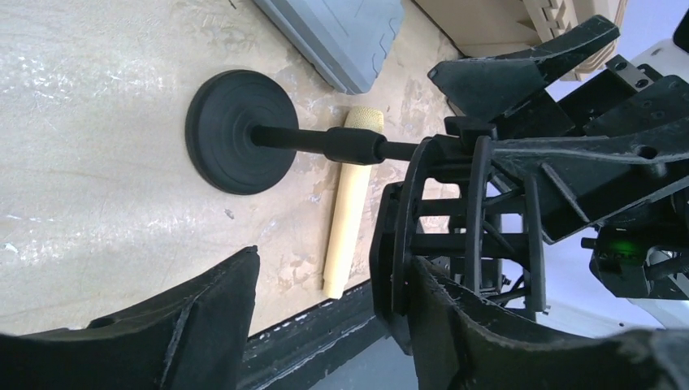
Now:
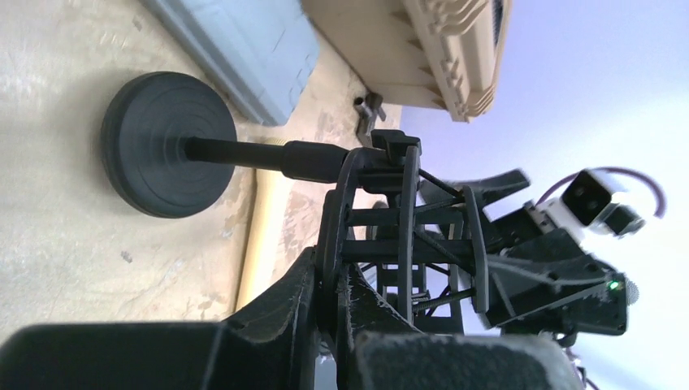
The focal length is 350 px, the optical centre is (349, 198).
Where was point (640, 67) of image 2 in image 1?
out of view
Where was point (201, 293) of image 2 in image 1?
[292, 252]
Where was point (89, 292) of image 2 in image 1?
[202, 242]
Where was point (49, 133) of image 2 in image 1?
[167, 106]
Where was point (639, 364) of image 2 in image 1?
out of view
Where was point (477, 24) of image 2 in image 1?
out of view
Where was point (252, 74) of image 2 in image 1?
[334, 42]
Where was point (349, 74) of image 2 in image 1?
[439, 38]
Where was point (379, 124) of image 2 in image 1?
hidden
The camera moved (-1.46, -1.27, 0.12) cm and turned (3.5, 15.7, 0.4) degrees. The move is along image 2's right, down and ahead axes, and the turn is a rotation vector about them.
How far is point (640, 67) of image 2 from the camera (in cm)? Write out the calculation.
Match in image 1: out of view, so can't triangulate
Depth by eye: about 67.6 cm
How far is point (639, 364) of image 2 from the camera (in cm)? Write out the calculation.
Match in image 1: out of view, so can't triangulate
Depth by eye: about 71.3 cm
